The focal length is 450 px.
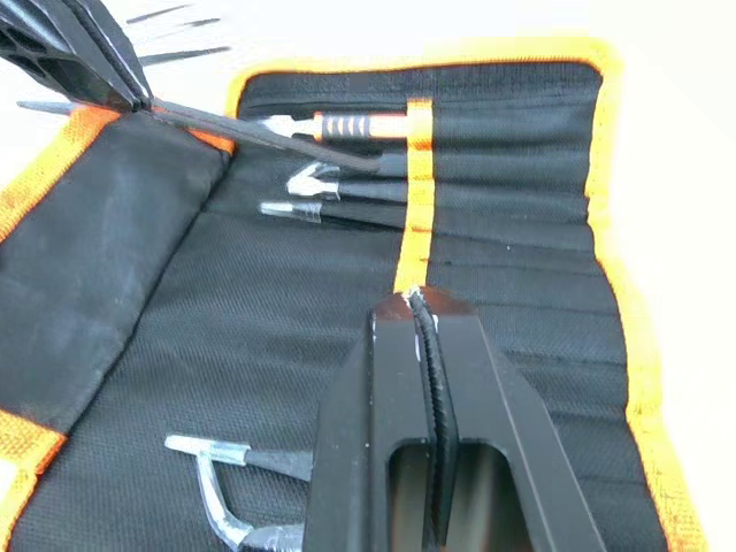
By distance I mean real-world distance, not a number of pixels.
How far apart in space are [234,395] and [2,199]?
0.306ft

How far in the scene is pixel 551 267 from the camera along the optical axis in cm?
14.4

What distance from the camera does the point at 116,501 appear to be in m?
0.111

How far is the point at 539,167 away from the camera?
16.8cm

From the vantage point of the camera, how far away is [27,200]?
0.458 feet

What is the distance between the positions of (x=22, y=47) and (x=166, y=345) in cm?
9.8

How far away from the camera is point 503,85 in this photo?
0.175 m

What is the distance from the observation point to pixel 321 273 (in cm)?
15.3

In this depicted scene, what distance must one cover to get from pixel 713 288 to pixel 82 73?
0.679ft

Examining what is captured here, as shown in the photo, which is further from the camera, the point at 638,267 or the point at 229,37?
the point at 229,37

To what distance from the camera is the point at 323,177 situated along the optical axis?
0.184m

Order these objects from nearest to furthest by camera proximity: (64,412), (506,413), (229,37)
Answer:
(506,413)
(64,412)
(229,37)

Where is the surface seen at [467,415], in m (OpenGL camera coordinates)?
(0.013, -0.019, -0.059)

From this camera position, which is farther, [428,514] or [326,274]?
[326,274]

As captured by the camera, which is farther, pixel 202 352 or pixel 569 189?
pixel 569 189

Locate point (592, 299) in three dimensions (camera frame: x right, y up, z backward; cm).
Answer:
(6.6, -0.8, -13.3)

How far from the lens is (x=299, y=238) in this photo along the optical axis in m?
0.165

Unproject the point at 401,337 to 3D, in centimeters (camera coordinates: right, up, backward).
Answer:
(0.5, -1.0, -7.1)

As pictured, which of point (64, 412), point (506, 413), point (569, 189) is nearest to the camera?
point (506, 413)

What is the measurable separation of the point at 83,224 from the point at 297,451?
0.105 m

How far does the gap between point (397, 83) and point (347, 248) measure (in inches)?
2.93

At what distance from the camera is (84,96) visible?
0.149 meters

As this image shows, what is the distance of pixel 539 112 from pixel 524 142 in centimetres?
1.3
